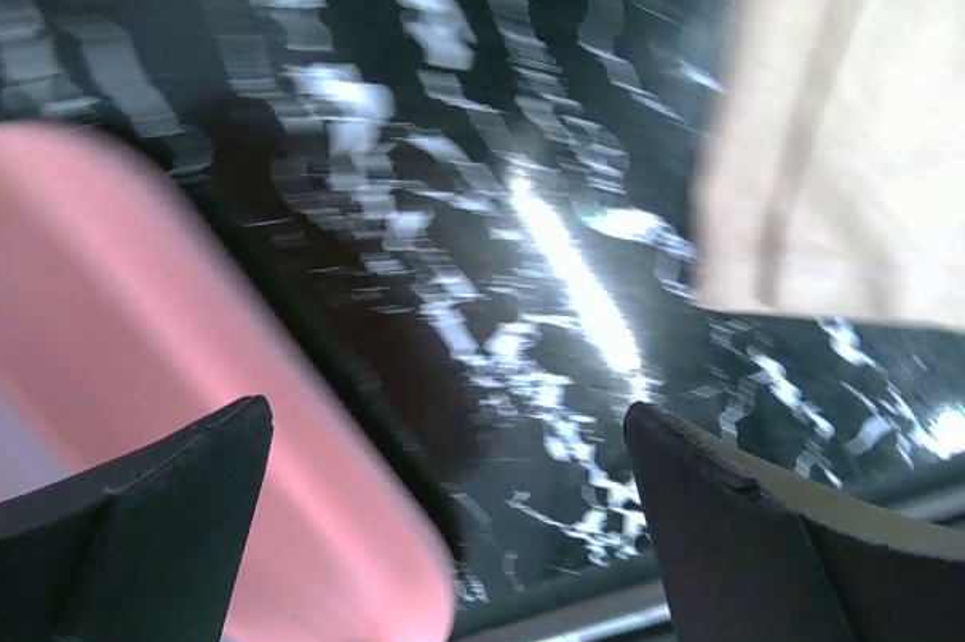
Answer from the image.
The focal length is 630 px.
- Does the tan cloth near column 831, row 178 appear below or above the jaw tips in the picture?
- Above.
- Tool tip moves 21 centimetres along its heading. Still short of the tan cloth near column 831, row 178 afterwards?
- No.
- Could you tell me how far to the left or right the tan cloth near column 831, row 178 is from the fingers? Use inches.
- 6.0 inches to the right.
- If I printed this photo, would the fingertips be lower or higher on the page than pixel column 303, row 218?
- Lower.
